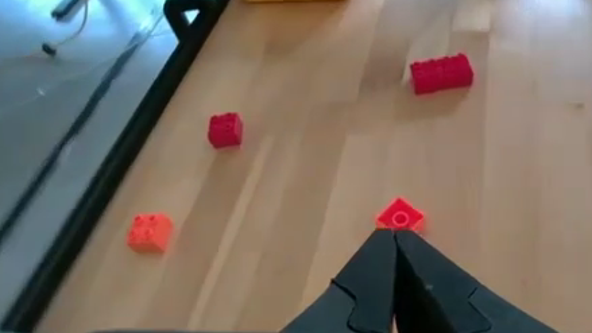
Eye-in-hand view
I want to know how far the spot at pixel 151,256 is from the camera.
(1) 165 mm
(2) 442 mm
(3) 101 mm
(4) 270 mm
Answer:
(2) 442 mm
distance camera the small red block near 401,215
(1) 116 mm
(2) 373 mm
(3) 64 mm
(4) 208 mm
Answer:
(2) 373 mm
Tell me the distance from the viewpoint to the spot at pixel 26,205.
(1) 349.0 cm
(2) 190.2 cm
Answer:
(2) 190.2 cm
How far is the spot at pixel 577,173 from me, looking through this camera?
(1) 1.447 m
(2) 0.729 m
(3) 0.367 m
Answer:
(3) 0.367 m
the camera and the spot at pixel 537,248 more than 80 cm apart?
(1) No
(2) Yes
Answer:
(1) No
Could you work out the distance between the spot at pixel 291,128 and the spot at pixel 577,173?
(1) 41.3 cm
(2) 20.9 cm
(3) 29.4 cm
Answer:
(3) 29.4 cm
